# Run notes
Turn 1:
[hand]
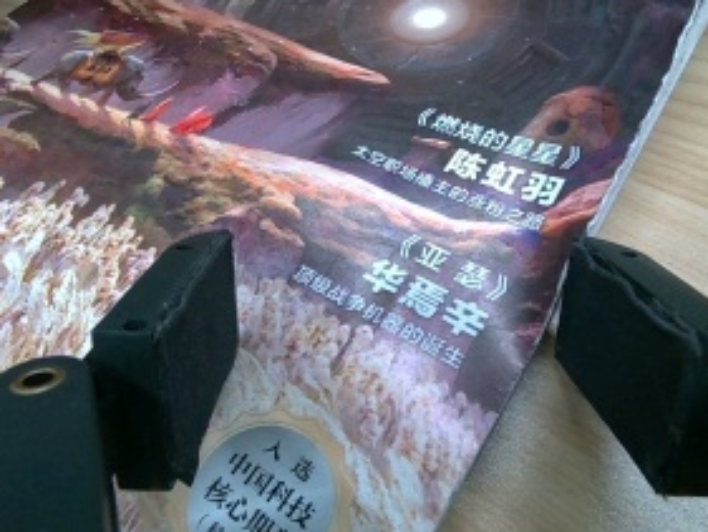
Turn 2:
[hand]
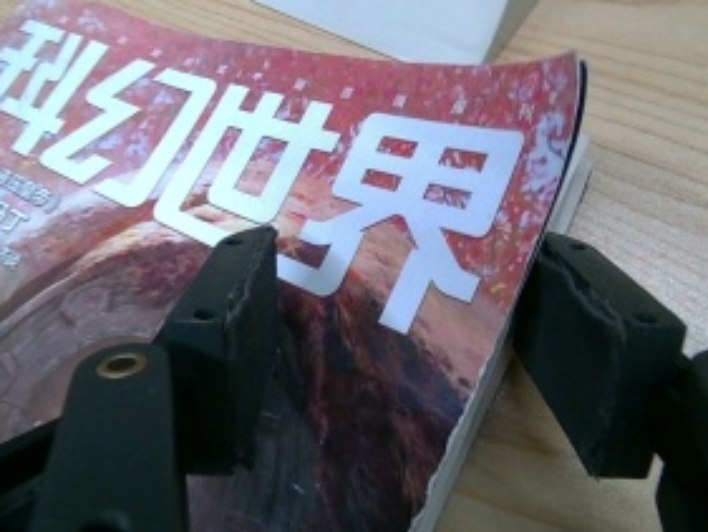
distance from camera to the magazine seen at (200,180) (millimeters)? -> 131 mm
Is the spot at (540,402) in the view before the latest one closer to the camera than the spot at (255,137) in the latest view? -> yes
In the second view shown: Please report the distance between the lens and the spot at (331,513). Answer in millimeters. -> 90 mm
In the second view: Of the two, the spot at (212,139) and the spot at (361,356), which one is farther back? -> the spot at (212,139)
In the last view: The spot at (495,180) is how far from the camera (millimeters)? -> 86 mm
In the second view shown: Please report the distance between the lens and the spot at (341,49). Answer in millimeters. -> 150 mm
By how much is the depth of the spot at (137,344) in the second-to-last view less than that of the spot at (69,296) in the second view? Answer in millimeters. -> 66 mm
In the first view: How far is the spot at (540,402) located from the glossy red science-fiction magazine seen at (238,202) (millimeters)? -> 70 mm
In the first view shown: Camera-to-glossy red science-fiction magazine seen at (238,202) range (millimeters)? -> 114 mm
